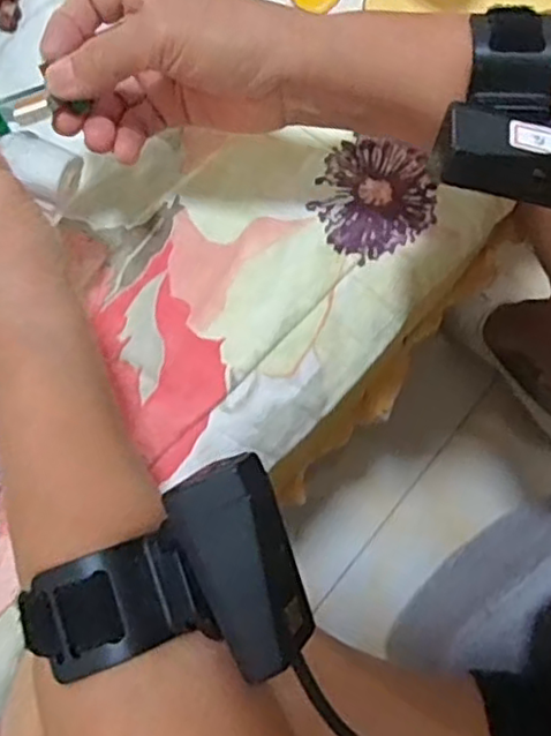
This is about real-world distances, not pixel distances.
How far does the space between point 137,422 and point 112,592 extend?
0.150 meters

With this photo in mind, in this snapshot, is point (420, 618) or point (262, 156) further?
point (420, 618)

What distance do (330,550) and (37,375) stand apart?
0.598 meters

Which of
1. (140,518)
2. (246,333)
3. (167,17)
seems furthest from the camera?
(246,333)

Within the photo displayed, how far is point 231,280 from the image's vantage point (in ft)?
1.338

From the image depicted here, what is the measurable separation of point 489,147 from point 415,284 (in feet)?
0.473

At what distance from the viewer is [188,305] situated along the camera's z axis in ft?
1.332

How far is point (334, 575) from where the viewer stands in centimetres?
80.4

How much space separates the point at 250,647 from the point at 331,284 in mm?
211

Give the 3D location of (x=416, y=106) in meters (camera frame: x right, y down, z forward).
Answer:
(0.061, -0.114, 0.314)

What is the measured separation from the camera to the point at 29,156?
12.93 inches

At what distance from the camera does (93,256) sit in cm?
41.1

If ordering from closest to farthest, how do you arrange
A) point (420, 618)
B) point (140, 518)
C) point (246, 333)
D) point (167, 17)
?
1. point (140, 518)
2. point (167, 17)
3. point (246, 333)
4. point (420, 618)

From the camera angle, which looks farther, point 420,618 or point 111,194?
point 420,618

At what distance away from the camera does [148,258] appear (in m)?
0.411

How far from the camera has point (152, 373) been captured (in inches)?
15.69

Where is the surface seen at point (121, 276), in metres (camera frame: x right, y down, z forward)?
(-0.086, -0.052, 0.409)

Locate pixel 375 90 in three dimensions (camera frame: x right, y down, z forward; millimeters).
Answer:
(43, -121, 311)

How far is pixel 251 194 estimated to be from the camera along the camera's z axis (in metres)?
0.412

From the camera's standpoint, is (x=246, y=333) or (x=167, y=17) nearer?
(x=167, y=17)

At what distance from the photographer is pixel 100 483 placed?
0.264 metres

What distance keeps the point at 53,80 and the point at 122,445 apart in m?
0.173

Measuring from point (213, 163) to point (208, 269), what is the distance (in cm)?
6.2
